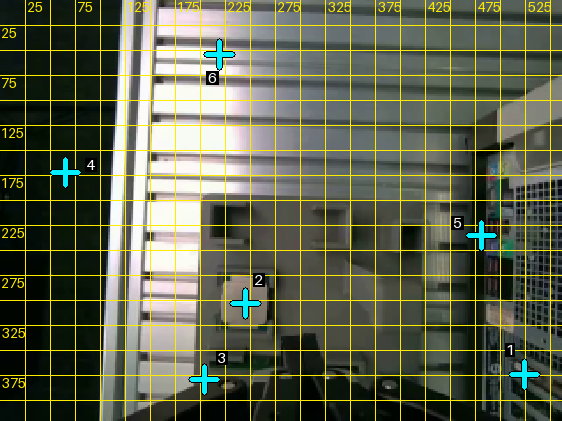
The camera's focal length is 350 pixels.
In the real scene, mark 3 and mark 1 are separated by 28.4 centimeters, point to point.
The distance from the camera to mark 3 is 33.4 centimeters.
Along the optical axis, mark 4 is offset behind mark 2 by 87.1 centimeters.
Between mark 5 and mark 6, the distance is 31.4 centimeters.
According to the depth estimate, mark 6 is 35.5 centimeters from the camera.
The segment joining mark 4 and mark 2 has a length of 114.6 centimeters.
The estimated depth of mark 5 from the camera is 33.0 centimeters.
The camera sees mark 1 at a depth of 29.0 centimeters.
